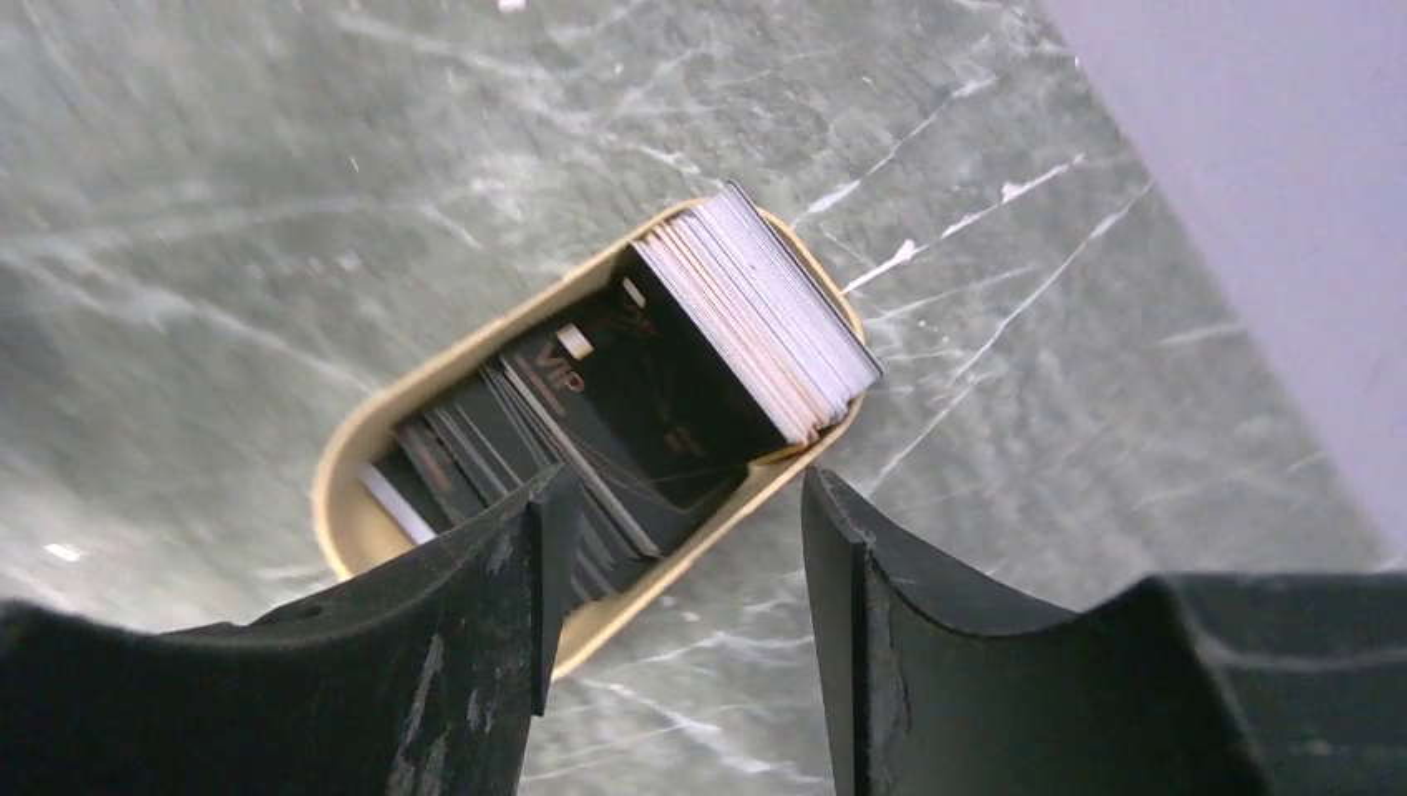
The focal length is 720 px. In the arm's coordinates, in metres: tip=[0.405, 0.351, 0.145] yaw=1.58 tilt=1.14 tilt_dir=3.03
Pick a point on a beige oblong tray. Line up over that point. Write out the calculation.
Beige oblong tray: pixel (364, 539)
Where the gripper would land: (621, 523)
Gap right in the image ≈ -0.086 m
Gap up in the image ≈ -0.006 m
Image right, in the arm's axes = (cos(yaw), sin(yaw)) = (cos(1.58), sin(1.58)) = (-0.009, 1.000)
Image up, in the arm's axes = (-sin(yaw), cos(yaw)) = (-1.000, -0.009)
Move = gap right × image right + gap up × image up = -0.086 × (-0.009, 1.000) + (-0.006) × (-1.000, -0.009) = (0.007, -0.086) m
Target = tip + move = (0.405, 0.351) + (0.007, -0.086) = (0.412, 0.265) m
Length of the move = √(0.007² + (-0.086)²) = 0.086 m
Already lined up (within 0.02 m)? 0.086 ≥ 0.02, so no
